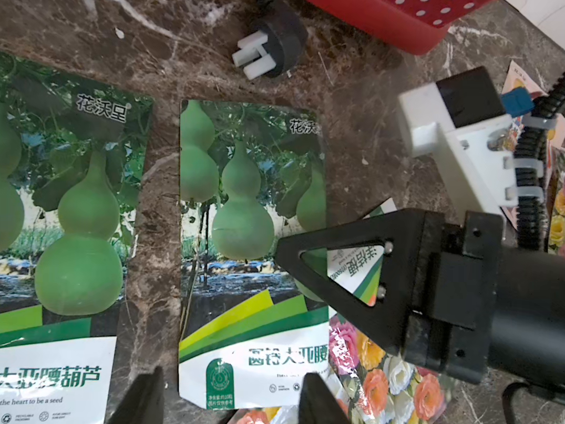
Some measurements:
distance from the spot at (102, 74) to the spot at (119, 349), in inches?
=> approx. 5.7 inches
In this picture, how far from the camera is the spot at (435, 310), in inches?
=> approx. 6.4 inches
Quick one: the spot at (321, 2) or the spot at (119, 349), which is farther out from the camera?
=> the spot at (321, 2)
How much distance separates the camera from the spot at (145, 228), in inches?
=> approx. 7.7 inches
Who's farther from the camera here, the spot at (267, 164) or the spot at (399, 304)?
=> the spot at (267, 164)
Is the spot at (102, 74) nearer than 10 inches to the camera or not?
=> yes
